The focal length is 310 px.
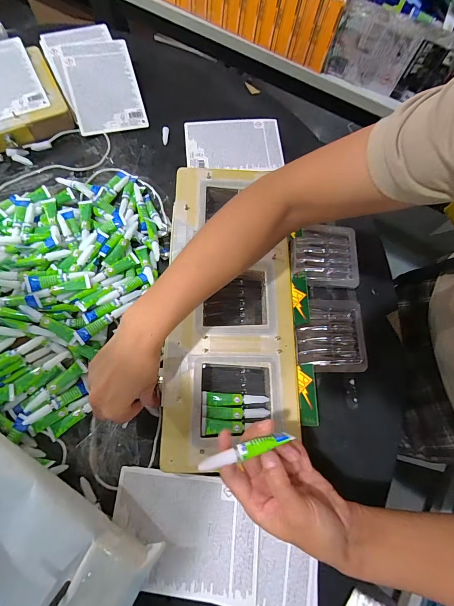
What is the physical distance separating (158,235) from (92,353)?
0.648ft

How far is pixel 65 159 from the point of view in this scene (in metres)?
0.519

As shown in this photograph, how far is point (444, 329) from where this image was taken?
17.63 inches

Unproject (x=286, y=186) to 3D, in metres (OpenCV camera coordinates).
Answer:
(0.059, -0.116, 0.309)

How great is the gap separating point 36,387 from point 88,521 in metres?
0.173

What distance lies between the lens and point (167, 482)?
0.364m

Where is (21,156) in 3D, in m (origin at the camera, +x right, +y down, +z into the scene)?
(-0.338, -0.241, 0.508)

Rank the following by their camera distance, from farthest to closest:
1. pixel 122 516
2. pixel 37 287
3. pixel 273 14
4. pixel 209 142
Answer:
pixel 273 14, pixel 209 142, pixel 37 287, pixel 122 516

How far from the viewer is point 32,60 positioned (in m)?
0.531

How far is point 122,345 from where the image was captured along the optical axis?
1.022ft

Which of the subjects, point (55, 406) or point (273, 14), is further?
point (273, 14)

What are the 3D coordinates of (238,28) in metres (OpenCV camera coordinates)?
(0.024, -0.564, 0.634)

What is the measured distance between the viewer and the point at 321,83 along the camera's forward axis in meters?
0.645

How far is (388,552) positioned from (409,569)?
0.021 m

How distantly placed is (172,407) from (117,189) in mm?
350

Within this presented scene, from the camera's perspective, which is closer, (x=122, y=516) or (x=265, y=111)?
(x=122, y=516)

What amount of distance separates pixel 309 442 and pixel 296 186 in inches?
12.60

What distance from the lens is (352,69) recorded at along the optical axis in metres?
0.603

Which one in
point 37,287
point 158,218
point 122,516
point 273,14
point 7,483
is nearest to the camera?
point 7,483

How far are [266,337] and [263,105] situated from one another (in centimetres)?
47.0

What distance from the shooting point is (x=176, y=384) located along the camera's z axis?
15.02 inches

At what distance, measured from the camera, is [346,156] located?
0.943ft
